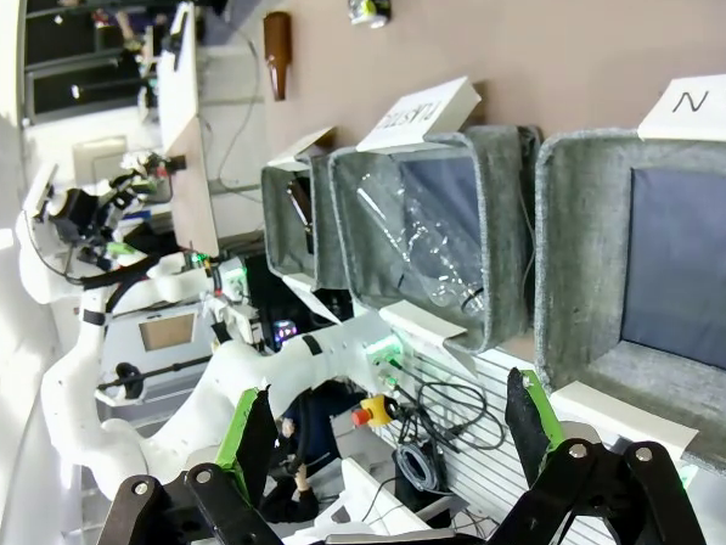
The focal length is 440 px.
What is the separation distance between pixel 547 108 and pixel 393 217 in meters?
0.291

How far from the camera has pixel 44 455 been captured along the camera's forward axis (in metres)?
2.866

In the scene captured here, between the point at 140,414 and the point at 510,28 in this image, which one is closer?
the point at 510,28

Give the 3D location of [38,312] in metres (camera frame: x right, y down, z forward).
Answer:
(-3.660, 0.410, 4.054)

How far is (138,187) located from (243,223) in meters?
2.011

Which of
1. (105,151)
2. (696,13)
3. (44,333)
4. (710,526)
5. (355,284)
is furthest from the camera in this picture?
(105,151)

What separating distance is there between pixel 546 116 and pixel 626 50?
0.370 feet

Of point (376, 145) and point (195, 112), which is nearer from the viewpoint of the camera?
point (376, 145)

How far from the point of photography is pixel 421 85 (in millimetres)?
546

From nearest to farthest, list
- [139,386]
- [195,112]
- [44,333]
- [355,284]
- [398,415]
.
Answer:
[355,284]
[398,415]
[139,386]
[195,112]
[44,333]

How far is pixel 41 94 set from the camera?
4310 millimetres

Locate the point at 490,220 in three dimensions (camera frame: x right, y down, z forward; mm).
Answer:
(113, -47, 384)

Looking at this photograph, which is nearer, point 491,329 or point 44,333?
point 491,329

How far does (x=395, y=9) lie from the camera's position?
546 millimetres

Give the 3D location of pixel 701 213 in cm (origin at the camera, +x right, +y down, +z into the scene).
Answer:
(27.1, -5.0, 28.2)

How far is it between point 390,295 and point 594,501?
57.9 cm

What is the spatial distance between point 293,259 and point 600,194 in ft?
2.274

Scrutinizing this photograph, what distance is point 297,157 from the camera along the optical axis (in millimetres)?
706

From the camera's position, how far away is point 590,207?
0.350 meters

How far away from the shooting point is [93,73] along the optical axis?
15.064 ft

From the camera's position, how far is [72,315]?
183.44 inches

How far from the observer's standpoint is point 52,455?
10.014 ft

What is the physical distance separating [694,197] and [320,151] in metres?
0.626
